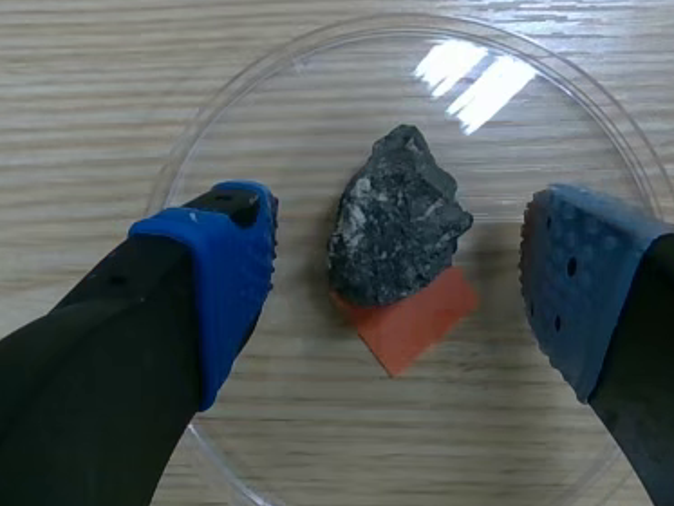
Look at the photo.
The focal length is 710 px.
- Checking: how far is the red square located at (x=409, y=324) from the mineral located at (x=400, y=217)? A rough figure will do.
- Looks like 25 millimeters.
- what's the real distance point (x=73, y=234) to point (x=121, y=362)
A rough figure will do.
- 43 millimeters or so.
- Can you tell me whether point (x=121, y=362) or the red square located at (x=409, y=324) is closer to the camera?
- Point (x=121, y=362) sits closer.
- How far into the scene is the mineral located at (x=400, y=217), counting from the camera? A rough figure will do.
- 111 millimeters, roughly.
